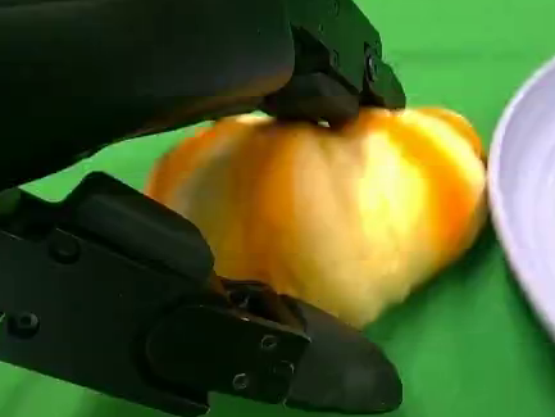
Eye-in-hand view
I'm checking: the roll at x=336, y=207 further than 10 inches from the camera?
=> no
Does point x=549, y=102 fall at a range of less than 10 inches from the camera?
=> yes
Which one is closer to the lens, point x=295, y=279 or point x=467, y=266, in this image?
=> Of point x=295, y=279 and point x=467, y=266, nearest the camera position is point x=295, y=279.
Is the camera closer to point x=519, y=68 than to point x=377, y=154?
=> no
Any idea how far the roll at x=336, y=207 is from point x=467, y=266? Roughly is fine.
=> Point x=467, y=266 lies at a distance from the roll at x=336, y=207 of about 2 inches.
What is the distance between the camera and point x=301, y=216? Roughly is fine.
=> From the viewpoint of this photo, point x=301, y=216 is 5 inches away.
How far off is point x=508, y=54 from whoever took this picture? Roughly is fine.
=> The estimated depth of point x=508, y=54 from the camera is 9 inches.
